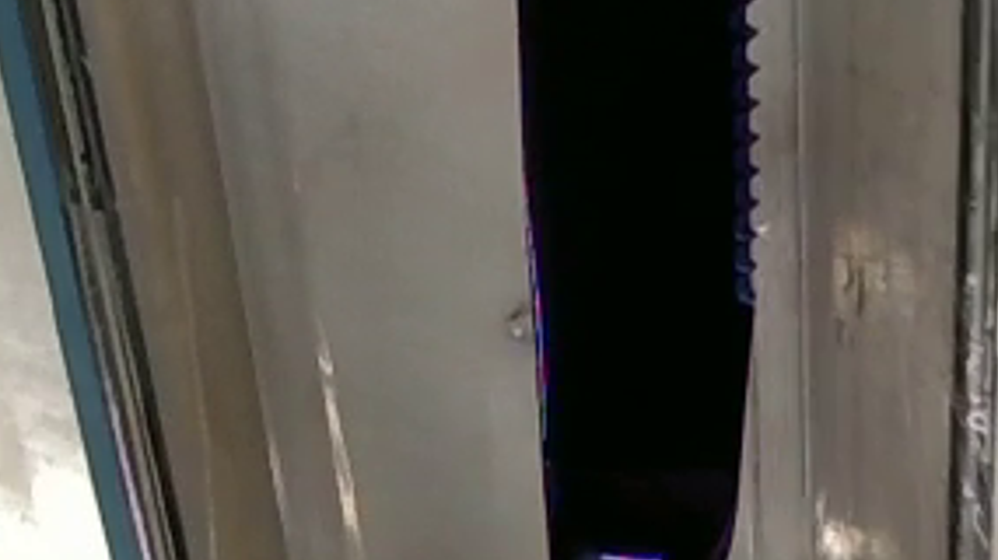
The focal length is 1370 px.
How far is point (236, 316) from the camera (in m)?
0.177
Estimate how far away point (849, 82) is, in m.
0.178
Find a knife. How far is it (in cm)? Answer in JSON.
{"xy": [625, 131], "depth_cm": 11.3}
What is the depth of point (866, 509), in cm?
20.1
